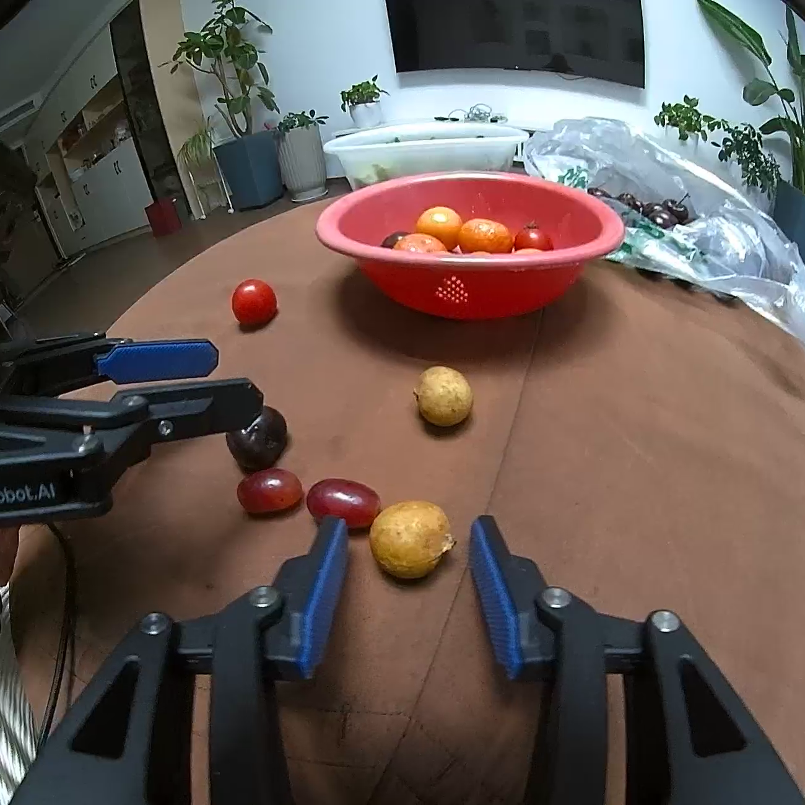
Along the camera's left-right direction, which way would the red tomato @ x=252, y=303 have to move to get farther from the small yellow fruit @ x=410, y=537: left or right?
left
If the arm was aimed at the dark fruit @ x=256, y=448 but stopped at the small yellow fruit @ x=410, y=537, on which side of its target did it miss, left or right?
right
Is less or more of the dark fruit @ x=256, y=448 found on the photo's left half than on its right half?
more
